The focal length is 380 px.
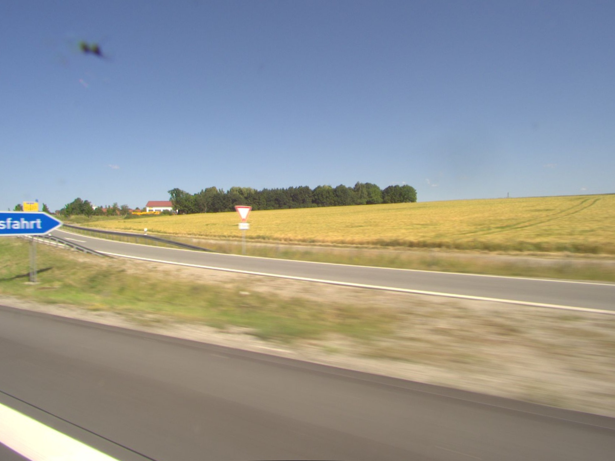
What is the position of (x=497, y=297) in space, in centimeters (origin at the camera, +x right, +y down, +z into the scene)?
(425, 144, 858)

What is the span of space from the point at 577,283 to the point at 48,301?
14.7 m

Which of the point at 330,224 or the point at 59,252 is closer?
the point at 59,252

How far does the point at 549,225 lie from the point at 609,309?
132 ft

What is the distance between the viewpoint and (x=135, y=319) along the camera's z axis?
716cm

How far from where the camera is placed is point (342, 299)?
863 centimetres

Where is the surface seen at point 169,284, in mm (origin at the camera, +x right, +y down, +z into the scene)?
(-4481, 1668, 12080)

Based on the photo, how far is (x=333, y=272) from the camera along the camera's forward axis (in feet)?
44.1

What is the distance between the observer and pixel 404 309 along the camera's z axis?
7.58 metres

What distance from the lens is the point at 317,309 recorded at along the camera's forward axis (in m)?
8.35

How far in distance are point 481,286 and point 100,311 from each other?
9.43 m

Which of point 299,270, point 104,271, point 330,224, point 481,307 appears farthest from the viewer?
point 330,224

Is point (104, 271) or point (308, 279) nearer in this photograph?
point (308, 279)

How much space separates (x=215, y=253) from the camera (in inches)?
891

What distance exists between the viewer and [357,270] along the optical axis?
14314 mm

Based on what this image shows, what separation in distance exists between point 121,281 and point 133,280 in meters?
0.62

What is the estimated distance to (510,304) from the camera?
7.55 metres

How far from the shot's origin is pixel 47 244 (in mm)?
26597

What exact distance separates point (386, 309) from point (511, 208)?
82.3 metres

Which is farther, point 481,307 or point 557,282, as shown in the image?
point 557,282

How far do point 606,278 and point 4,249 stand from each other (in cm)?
3303

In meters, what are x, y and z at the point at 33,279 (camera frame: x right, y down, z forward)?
(-12.02, 2.07, 16.12)

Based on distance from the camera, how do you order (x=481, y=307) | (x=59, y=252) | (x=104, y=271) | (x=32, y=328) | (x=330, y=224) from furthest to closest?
1. (x=330, y=224)
2. (x=59, y=252)
3. (x=104, y=271)
4. (x=481, y=307)
5. (x=32, y=328)
